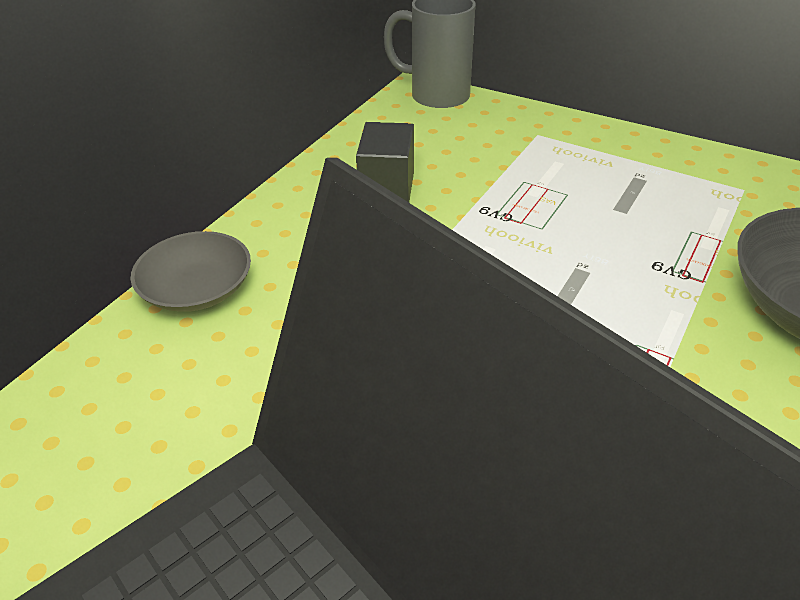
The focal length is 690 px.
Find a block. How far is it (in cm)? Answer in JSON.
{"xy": [388, 155], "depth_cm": 60.1}
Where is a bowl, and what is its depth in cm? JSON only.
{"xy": [191, 271], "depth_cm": 57.0}
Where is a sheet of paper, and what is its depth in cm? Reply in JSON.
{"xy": [607, 236], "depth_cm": 60.3}
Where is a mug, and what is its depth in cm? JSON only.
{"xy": [437, 50], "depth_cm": 73.8}
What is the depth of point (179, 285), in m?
0.557
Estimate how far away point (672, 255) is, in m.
0.582
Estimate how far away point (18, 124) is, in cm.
272.2
